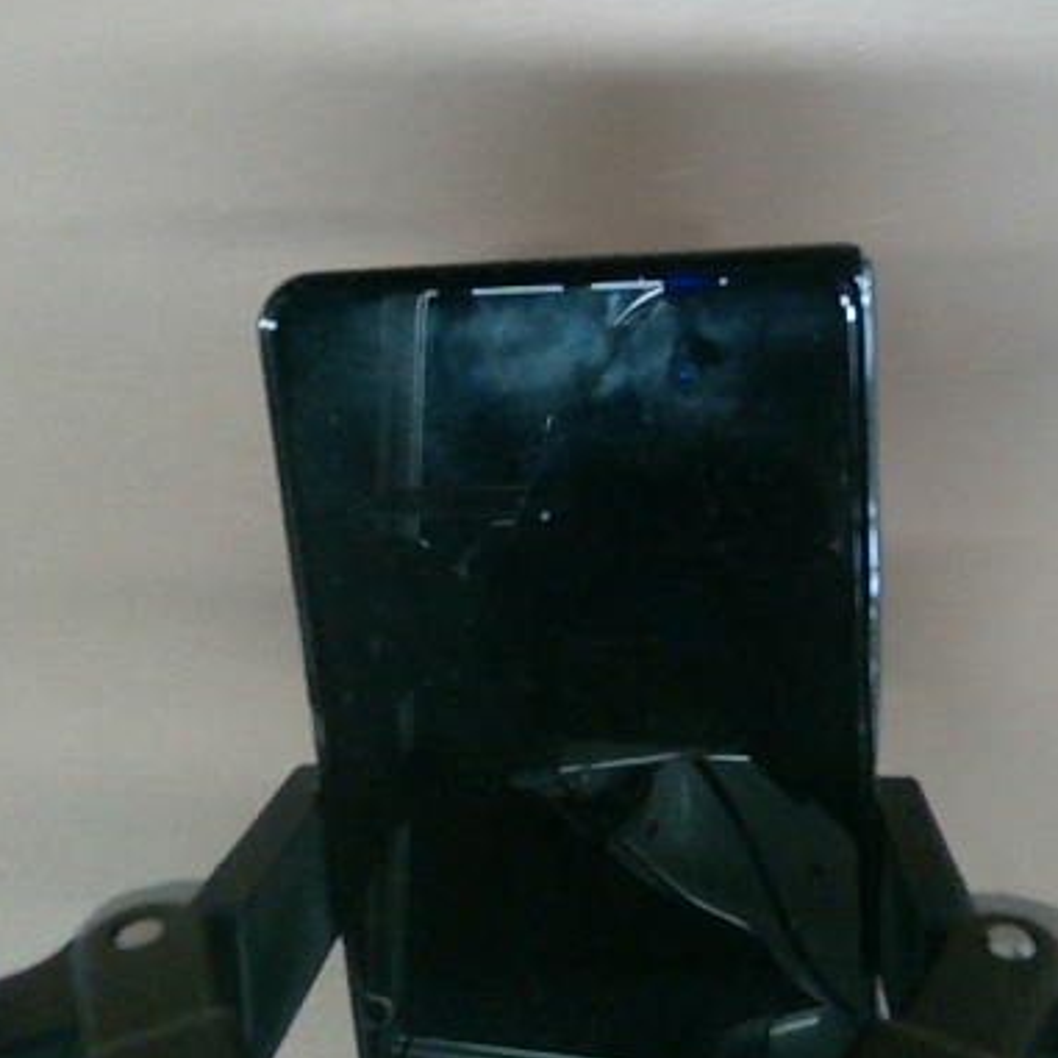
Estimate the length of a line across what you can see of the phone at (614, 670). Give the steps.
Physical span ≈ 7.1 cm
Edges: (309, 678), (875, 664)
Span in pixels = √((875 − 309)² + (678 − 664)²) = 566 px
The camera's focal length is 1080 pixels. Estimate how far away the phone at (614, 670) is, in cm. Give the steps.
Distance from the camera = focal length × physical span ÷ span in pixels = 1080 × 7.1 ÷ 566 = 13.5 cm
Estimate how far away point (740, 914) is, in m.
0.136
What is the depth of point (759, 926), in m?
0.137
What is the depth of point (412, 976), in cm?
14.2
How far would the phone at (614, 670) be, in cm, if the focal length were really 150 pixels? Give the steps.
Distance from the camera = focal length × physical span ÷ span in pixels = 150 × 7.1 ÷ 566 = 1.9 cm
